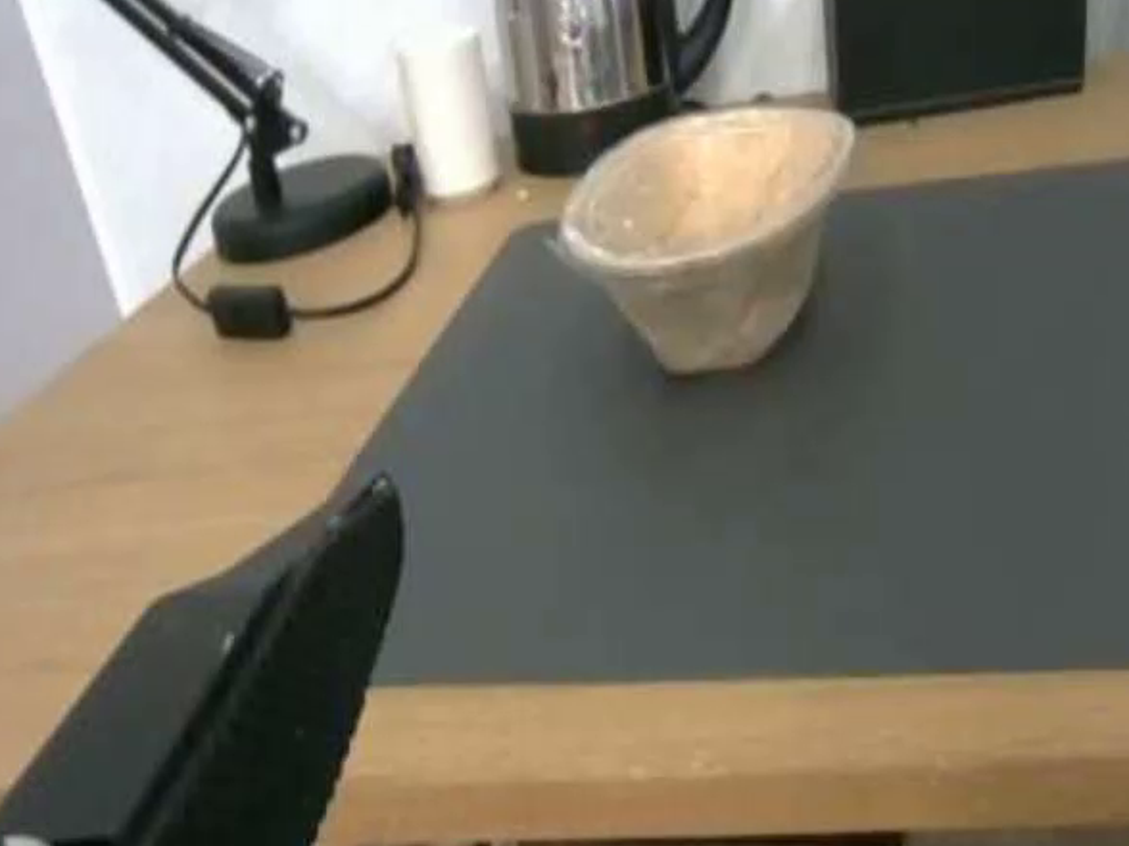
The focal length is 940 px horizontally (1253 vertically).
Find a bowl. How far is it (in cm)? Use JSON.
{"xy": [678, 217], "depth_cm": 55.5}
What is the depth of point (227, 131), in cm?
95.0
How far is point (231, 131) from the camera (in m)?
0.949
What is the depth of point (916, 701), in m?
0.285
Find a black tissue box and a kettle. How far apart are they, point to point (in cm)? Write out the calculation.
Black tissue box: at (980, 25), depth ≈ 75.2 cm
Kettle: at (601, 64), depth ≈ 75.9 cm
Gap across the image ≈ 30.4 cm
Depth gap = 75.9 − 75.2 = 0.7 cm
Distance = √(gap across the image² + depth gap²) = √(30.4² + 0.7²) = 30.4 cm
